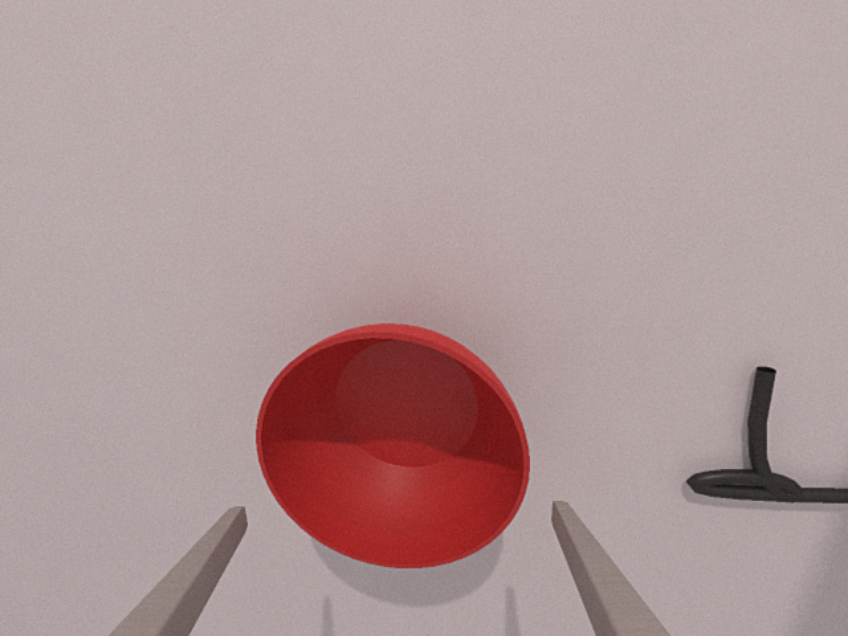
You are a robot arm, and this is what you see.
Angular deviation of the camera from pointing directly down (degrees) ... 19
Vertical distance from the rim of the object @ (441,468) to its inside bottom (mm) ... 38
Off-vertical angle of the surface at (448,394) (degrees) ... 90
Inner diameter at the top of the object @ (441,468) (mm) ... 94
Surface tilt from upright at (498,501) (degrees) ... 11
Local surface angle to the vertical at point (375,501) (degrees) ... 26
